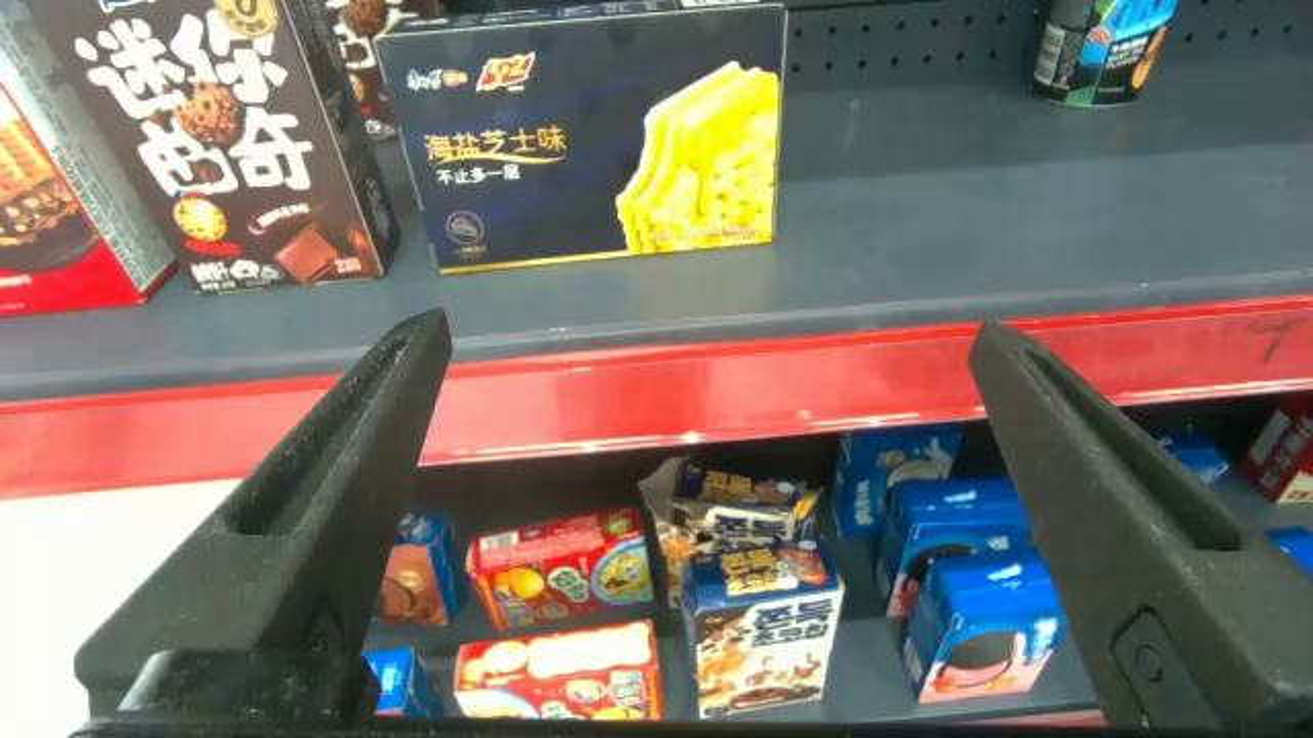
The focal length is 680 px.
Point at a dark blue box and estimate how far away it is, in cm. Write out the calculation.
Position in the image: (606, 134)
Edges: (406, 151), (780, 116)
Size in pixels = sqrt((780 - 406)^2 + (151 - 116)^2) = 376 px
Real size: about 15.0 cm
Depth = focal length * real size / size in pixels = 680 * 15.0 / 376 = 27.1 cm
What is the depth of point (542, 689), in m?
0.49
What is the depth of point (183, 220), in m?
0.28
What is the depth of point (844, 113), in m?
0.45
